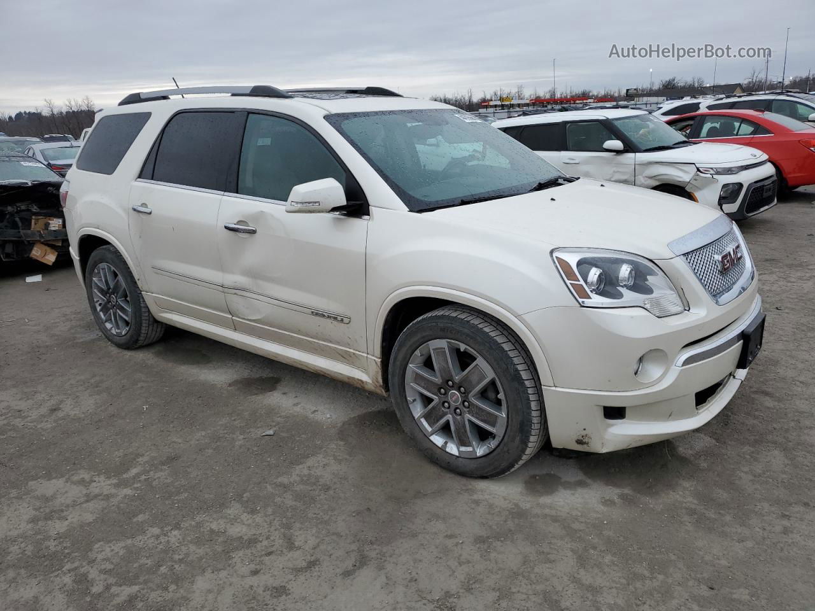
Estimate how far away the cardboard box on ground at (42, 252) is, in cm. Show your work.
Opposite edges: (32, 249), (56, 259)
Real size ≈ 32.9 cm
Apparent size = √((56 - 32)² + (259 - 249)²) = 26 px
Focal length ≈ 650 px
Depth = focal length · real size / apparent size = 650 · 32.9 / 26 = 822.5 cm
